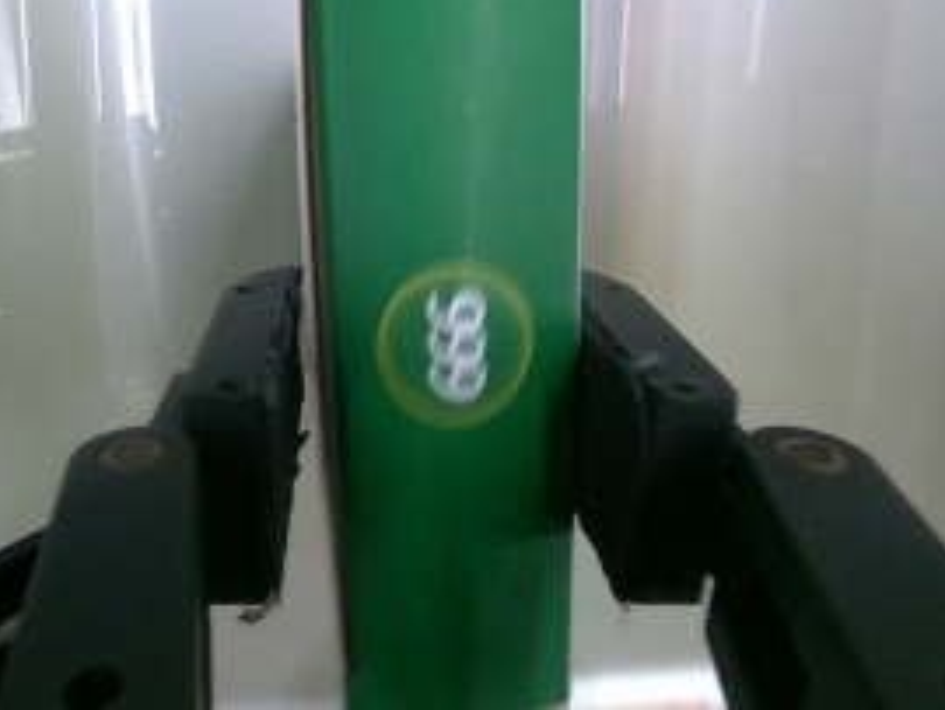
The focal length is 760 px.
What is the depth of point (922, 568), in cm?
5.7
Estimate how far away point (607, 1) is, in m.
0.216
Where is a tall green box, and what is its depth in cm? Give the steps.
Position in the image: (404, 285)
Opposite edges: (316, 292), (575, 292)
Size in the image = 575 - 316 = 259 px
Physical size ≈ 2.7 cm
Distance from the camera = focal length × physical size / size in the image = 760 × 2.7 / 259 = 7.9 cm
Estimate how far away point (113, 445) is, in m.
0.071
